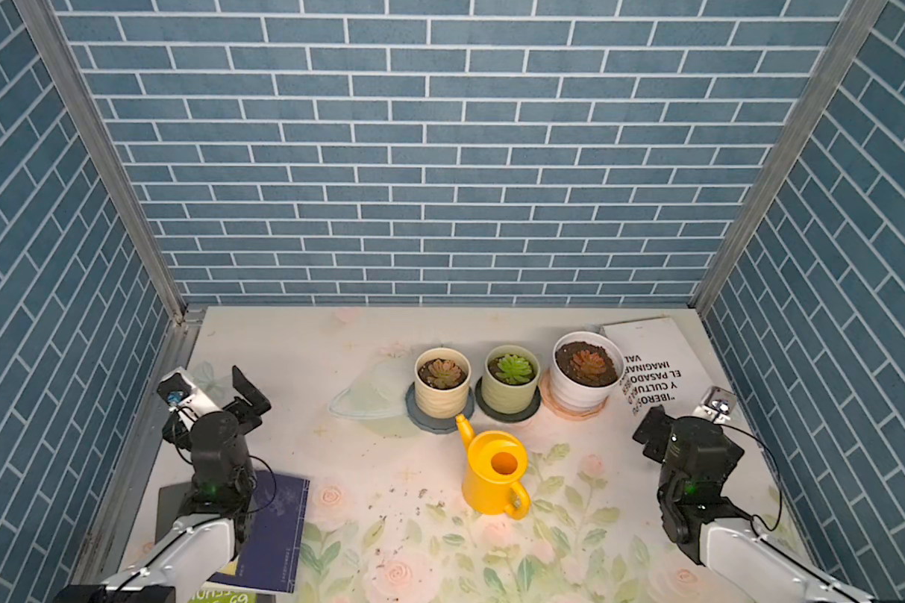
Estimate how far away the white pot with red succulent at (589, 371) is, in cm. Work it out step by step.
Physical span ≈ 15.0 cm
Opposite edges: (589, 332), (589, 410)
Span in the image = 410 - 332 = 78 px
Focal length ≈ 550 px
Depth = focal length × physical span / span in the image = 550 × 15.0 / 78 = 105.8 cm
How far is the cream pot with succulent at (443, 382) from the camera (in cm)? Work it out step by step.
Physical span ≈ 13.9 cm
Opposite edges: (443, 344), (443, 419)
Span in the image = 419 - 344 = 75 px
Depth = focal length × physical span / span in the image = 550 × 13.9 / 75 = 101.9 cm
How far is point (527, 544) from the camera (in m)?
0.90
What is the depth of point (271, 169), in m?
1.01
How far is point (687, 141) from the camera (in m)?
0.98
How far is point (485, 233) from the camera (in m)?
1.11
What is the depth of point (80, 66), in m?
0.87
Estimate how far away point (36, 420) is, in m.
0.81
